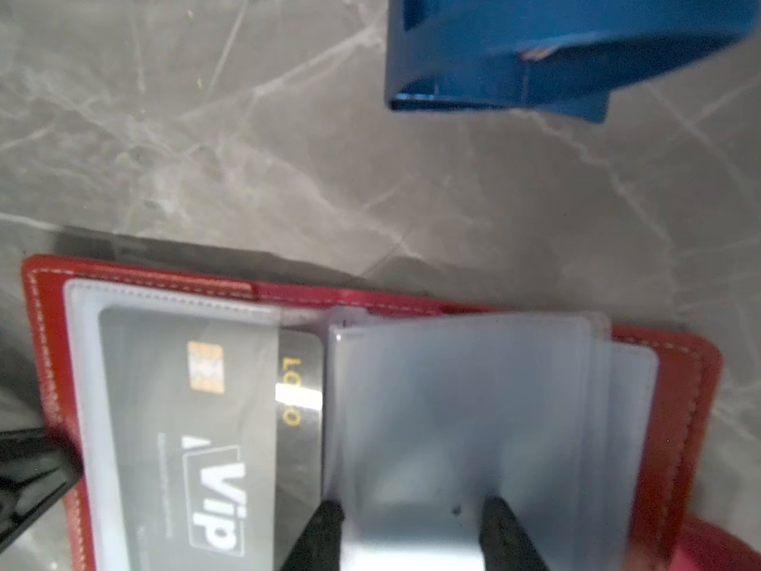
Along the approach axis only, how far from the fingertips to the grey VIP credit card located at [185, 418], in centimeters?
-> 1.5 cm
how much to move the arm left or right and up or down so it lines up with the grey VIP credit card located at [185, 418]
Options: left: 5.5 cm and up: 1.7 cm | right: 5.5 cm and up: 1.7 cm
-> left: 5.5 cm and up: 1.7 cm
